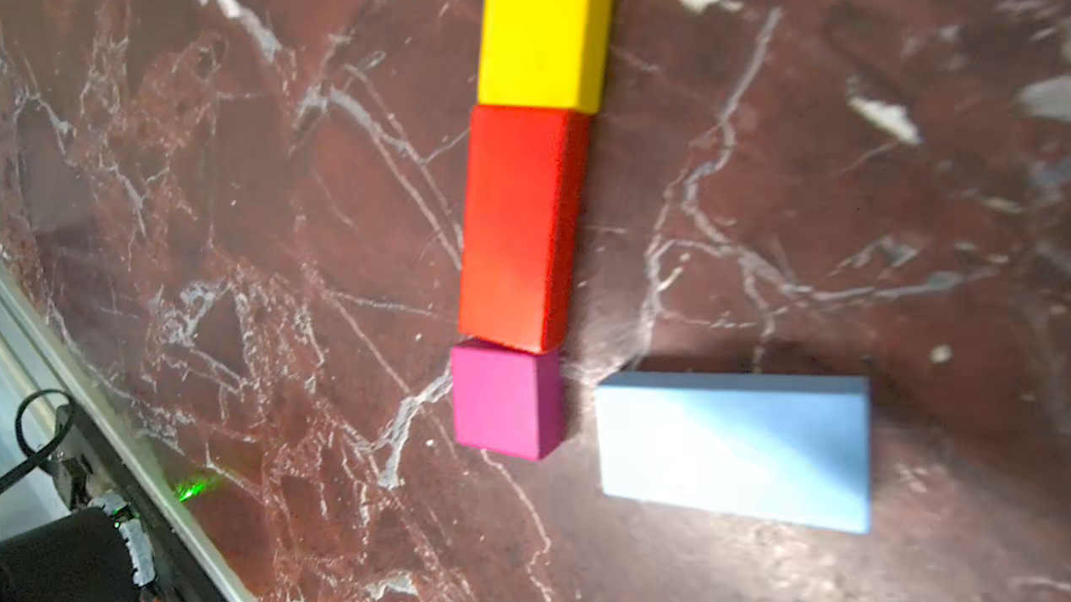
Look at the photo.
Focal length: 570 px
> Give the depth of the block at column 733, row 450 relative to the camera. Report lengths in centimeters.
13.2 centimeters
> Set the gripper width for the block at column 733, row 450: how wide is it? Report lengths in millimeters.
31 millimeters
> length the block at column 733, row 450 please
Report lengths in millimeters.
60 millimeters
